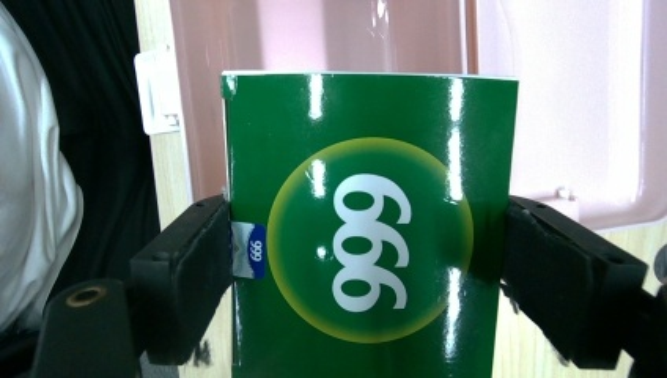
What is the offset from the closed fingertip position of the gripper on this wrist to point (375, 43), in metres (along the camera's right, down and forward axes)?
(0.021, -0.109, 0.129)

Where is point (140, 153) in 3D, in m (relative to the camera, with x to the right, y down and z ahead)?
(-0.221, -0.040, 0.392)

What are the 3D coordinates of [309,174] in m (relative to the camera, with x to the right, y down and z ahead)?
(-0.006, -0.004, 0.085)

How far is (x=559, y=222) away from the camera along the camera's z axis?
0.258 feet

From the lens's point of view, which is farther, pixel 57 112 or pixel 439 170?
pixel 57 112

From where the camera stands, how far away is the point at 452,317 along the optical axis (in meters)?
0.091

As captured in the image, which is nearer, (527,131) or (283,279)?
(283,279)

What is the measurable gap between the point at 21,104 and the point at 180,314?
0.354 m

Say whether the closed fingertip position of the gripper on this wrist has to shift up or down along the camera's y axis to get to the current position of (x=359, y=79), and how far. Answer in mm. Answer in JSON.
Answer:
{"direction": "up", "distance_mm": 33}

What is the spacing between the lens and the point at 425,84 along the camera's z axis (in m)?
0.081

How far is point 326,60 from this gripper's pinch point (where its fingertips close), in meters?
0.163

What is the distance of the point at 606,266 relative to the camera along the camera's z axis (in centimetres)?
6.3

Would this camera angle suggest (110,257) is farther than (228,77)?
Yes

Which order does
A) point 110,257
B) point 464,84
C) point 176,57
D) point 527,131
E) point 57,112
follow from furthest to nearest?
point 110,257
point 57,112
point 527,131
point 176,57
point 464,84

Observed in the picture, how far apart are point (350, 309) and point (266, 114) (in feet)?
0.179

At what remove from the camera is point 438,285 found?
0.293ft

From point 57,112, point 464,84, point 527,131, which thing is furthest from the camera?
point 57,112

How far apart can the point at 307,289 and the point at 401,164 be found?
40mm

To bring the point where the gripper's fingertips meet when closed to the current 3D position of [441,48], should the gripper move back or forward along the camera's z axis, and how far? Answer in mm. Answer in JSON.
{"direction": "forward", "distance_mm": 128}

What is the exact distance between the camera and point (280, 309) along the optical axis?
0.091m

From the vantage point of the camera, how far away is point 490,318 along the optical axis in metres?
0.092

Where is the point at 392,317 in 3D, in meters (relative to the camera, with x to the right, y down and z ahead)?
(0.016, 0.034, 0.090)

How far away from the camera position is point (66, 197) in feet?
1.057

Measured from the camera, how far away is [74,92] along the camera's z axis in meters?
0.355

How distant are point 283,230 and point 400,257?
0.100 feet

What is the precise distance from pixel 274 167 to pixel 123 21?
0.411m

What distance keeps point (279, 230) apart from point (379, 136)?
0.035 meters
